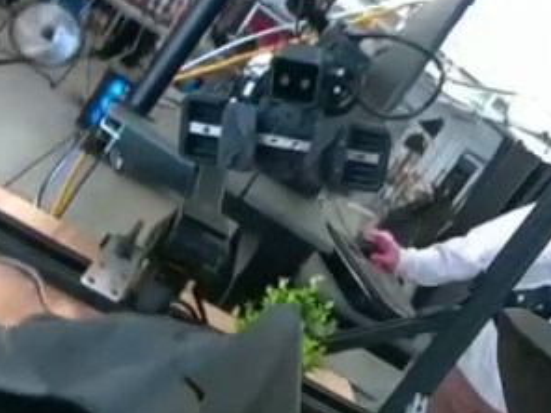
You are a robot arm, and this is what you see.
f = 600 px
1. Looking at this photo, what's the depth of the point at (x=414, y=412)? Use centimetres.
78.4 cm.
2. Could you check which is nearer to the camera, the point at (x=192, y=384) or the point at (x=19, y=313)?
The point at (x=192, y=384).
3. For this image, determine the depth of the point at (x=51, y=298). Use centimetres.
71.0 cm.
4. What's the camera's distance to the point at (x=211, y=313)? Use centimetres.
86.4 cm.
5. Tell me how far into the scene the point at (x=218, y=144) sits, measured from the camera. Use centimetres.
56.4 cm.
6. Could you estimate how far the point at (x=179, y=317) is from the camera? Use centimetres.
80.4 cm.
